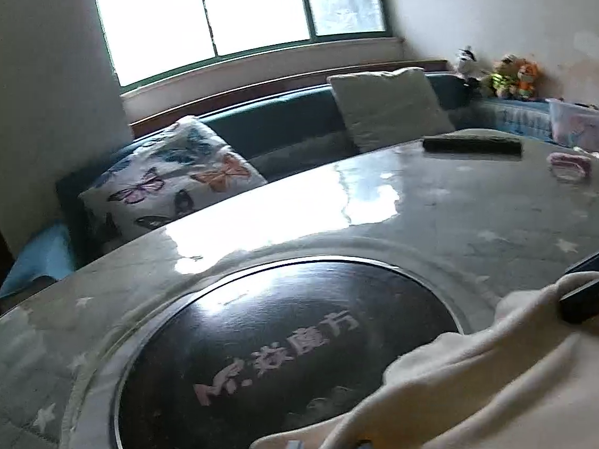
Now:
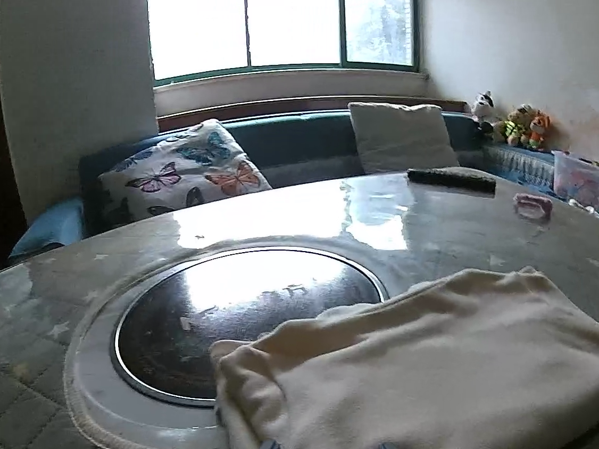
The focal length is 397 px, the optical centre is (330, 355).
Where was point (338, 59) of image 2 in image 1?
[307, 35]
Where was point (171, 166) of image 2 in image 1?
[152, 171]
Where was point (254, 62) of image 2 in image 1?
[220, 52]
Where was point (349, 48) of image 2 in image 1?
[316, 22]
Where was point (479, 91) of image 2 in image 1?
[459, 47]
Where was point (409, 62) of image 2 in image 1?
[381, 28]
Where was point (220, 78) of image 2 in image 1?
[188, 73]
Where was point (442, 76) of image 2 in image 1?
[417, 37]
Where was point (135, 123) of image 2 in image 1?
[108, 134]
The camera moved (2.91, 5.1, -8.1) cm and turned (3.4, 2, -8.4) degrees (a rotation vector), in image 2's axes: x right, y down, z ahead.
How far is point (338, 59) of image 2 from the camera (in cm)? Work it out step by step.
Same point in image 1: (307, 35)
Lens distortion: too large to triangulate
Depth by eye ≈ 228.3 cm
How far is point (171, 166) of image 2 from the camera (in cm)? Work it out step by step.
Same point in image 1: (152, 171)
Lens distortion: too large to triangulate
Depth by eye ≈ 136.0 cm
